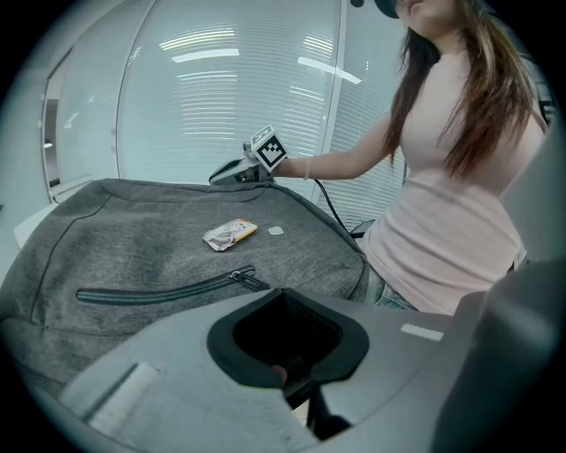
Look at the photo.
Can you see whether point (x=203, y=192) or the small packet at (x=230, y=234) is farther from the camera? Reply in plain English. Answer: Of point (x=203, y=192) and the small packet at (x=230, y=234), the one sitting further away is point (x=203, y=192).
